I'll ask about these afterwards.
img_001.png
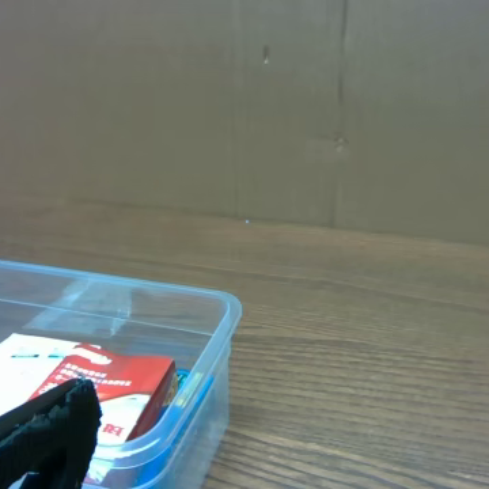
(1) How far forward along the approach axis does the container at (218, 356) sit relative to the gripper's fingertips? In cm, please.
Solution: 12.1
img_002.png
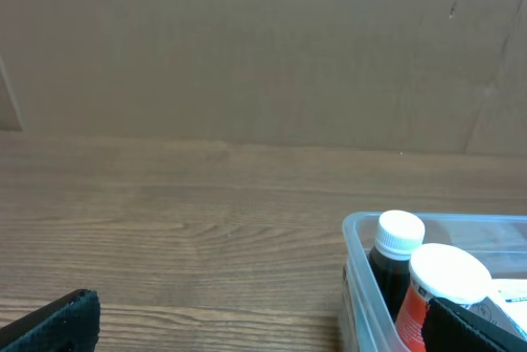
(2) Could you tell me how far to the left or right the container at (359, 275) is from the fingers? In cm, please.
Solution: 6.1 to the right
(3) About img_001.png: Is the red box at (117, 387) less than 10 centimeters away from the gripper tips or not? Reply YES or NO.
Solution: NO
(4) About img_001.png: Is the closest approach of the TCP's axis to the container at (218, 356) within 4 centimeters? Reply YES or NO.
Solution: NO
